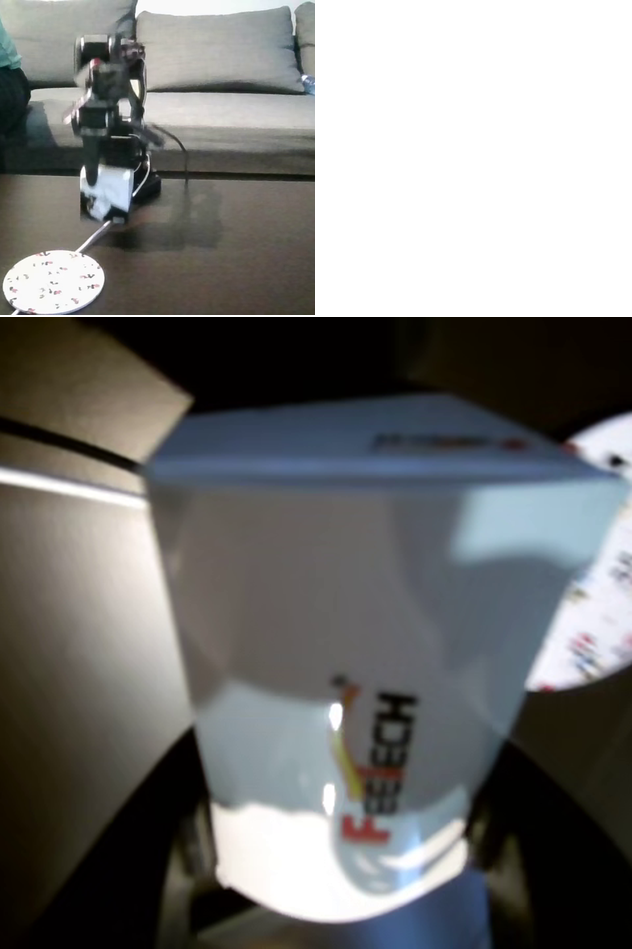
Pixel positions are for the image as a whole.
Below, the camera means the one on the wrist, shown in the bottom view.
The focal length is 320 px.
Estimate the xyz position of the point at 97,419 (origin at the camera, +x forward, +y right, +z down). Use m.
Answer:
(0.107, -0.079, -0.078)

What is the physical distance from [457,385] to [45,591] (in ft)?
0.616

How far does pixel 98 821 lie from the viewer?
0.624 feet

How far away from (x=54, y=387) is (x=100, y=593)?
76mm

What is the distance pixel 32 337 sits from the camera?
9.5 centimetres

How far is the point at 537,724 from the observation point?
0.806ft

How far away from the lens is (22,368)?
3.87 inches

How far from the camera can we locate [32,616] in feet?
0.441

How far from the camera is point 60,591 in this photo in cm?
13.1

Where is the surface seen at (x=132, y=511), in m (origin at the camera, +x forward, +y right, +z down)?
(0.120, -0.073, -0.049)

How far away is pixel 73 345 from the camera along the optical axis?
0.320ft

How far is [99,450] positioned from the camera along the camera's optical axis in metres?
0.110
